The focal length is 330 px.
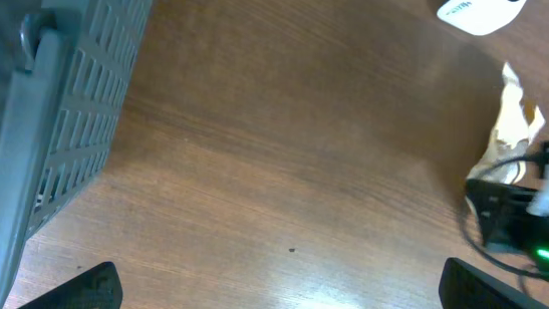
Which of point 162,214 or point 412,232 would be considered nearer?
point 162,214

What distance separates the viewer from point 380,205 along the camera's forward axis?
46.8 cm

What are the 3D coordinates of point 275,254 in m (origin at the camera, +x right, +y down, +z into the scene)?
(0.002, 0.138, 0.445)

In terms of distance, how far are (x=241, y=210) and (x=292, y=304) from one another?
0.156m

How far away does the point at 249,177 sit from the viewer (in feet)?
1.419

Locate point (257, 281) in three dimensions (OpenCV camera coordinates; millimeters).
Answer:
(-23, 175, 443)

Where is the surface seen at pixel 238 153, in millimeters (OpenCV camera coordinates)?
(-47, 0, 428)

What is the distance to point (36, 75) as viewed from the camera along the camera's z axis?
15.0 centimetres

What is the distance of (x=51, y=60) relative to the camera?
15.1 cm

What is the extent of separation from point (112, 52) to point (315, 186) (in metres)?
0.292

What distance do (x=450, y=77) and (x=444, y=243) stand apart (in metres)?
0.252

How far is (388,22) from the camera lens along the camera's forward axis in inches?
17.86

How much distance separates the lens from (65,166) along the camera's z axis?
0.225 m

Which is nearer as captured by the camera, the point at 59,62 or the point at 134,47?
the point at 59,62

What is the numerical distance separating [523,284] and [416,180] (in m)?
0.278

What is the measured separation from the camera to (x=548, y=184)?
317 mm

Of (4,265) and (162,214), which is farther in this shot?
(162,214)

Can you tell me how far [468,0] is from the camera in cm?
41.9

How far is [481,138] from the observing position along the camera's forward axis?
49.1 cm

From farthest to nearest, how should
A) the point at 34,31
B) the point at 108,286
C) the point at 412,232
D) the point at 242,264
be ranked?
1. the point at 412,232
2. the point at 242,264
3. the point at 34,31
4. the point at 108,286

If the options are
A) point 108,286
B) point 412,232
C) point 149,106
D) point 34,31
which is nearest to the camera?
point 108,286

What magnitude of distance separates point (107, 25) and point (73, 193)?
0.141 meters
